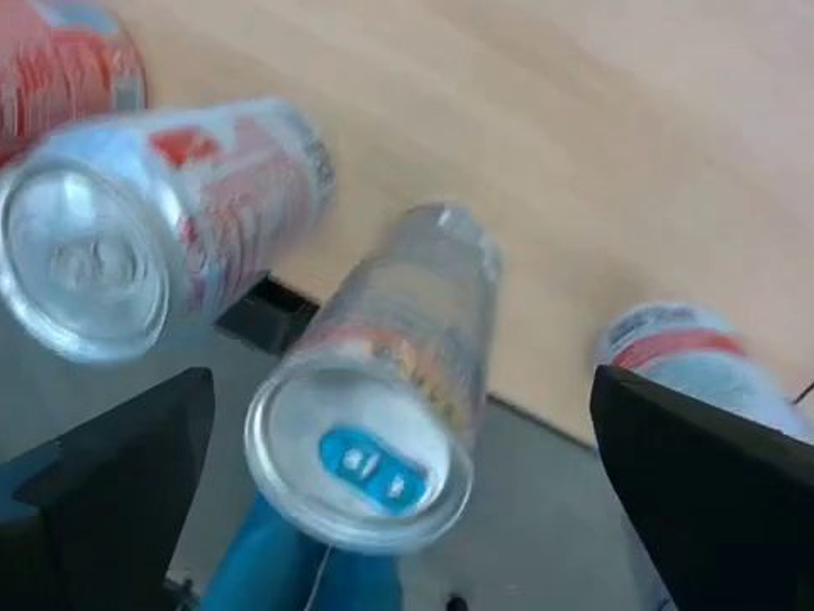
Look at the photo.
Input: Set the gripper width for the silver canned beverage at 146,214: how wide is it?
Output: I'd put it at 6 cm.
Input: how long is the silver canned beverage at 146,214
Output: Around 12 cm, longest side.
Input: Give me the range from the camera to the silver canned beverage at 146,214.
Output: About 13 cm.
